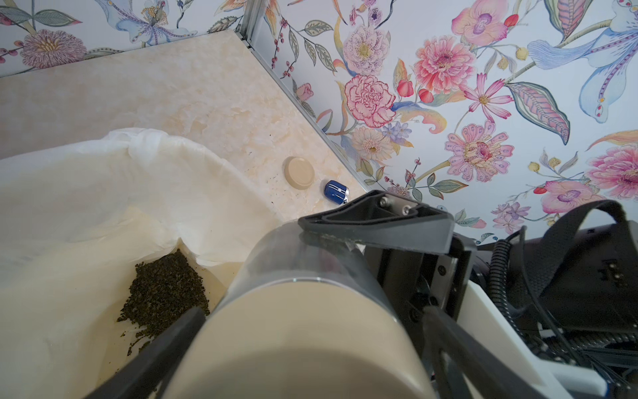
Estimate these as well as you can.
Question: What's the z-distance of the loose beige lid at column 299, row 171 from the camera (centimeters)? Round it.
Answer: 60 cm

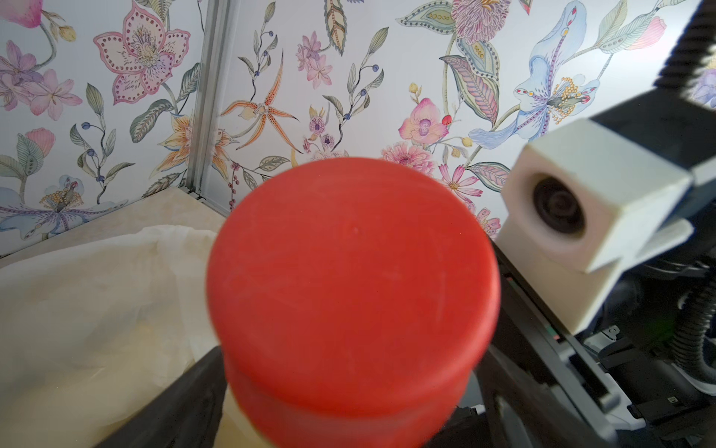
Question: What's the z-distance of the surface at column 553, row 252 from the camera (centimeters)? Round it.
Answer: 8 cm

